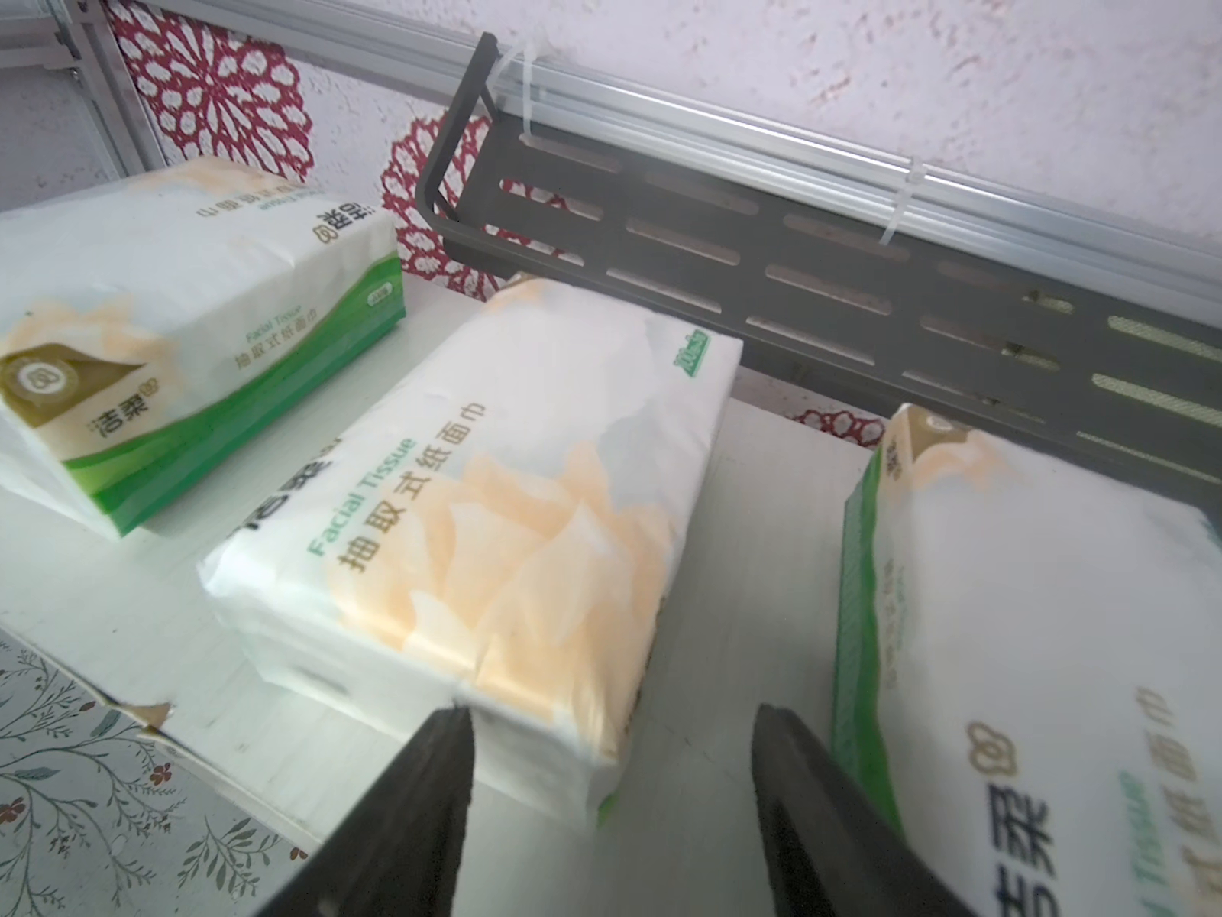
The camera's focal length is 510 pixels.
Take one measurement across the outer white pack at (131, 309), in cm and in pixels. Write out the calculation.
Actual size ≈ 10.0 cm
Edge pixels: (97, 187), (183, 489)
Size in pixels = sqrt((183 - 97)^2 + (489 - 187)^2) = 314 px
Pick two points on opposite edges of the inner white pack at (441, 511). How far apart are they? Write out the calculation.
Actual size ≈ 8.2 cm
Edge pixels: (304, 467), (669, 584)
Size in pixels = sqrt((669 - 304)^2 + (584 - 467)^2) = 383 px
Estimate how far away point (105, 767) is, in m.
0.401
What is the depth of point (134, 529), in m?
0.154
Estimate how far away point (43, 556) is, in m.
0.146
